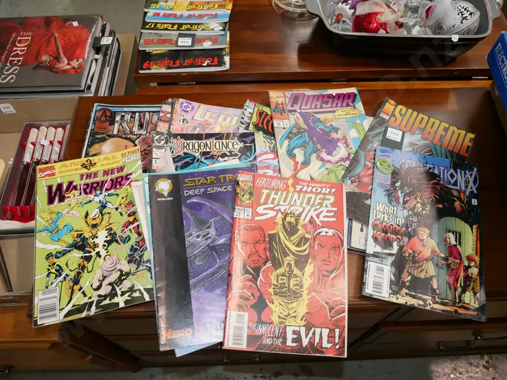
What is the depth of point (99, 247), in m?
0.62
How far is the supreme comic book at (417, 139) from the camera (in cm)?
68.2
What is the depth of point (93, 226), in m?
0.62
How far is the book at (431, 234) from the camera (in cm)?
63.5
